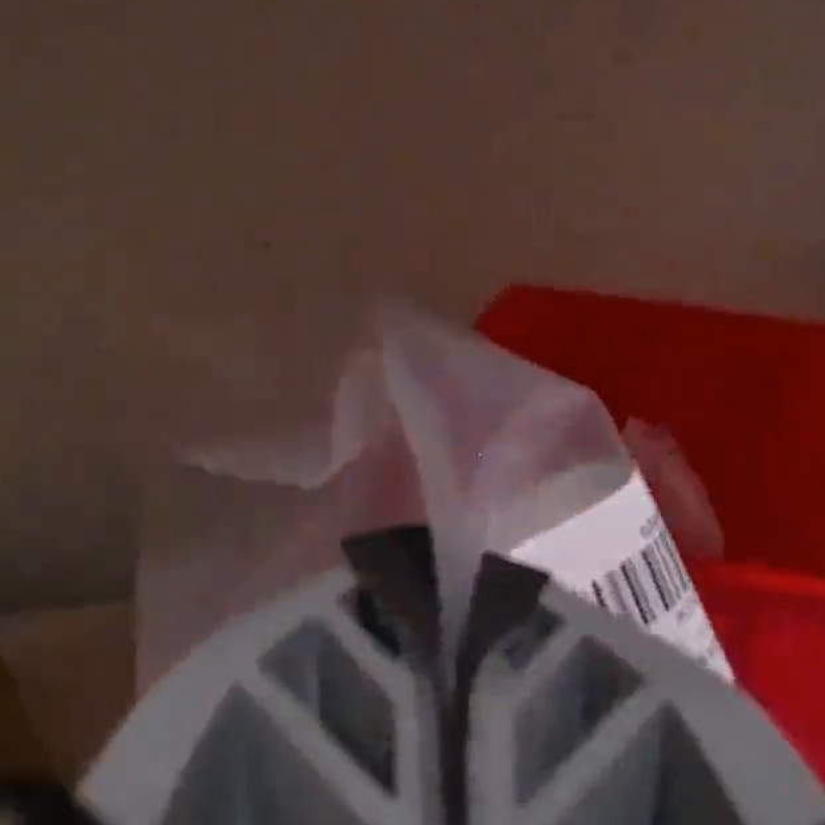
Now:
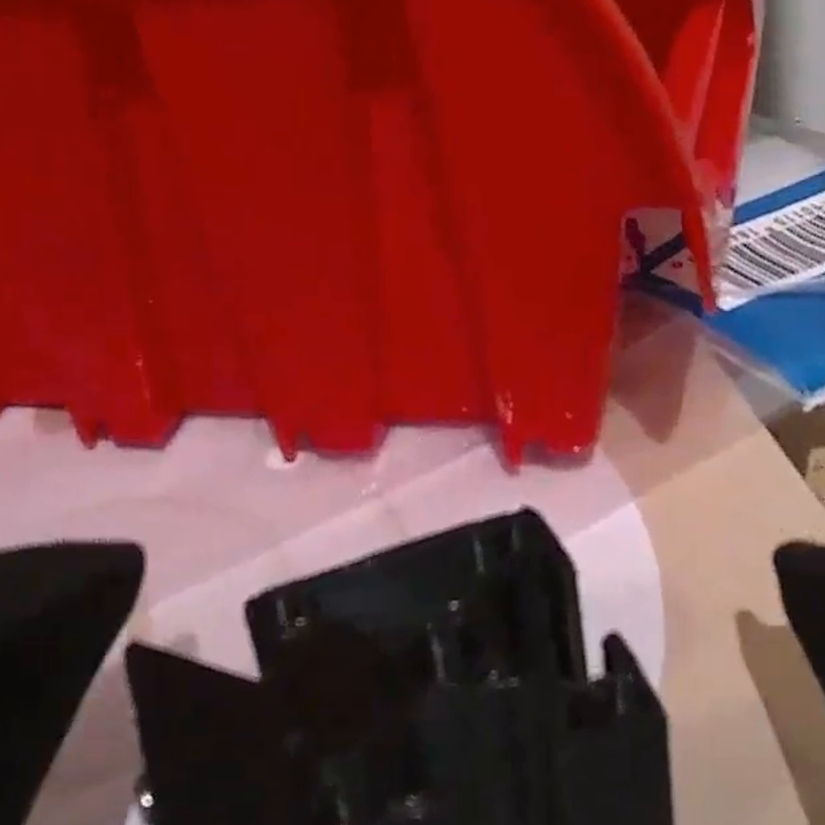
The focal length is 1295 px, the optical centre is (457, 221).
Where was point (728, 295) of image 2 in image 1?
out of view
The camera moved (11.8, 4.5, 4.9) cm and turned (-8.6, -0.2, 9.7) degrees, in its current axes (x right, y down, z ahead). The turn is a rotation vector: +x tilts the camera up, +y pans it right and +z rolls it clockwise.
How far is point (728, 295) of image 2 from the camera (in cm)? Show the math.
Match in image 1: out of view, so can't triangulate
Depth ≈ 19.3 cm
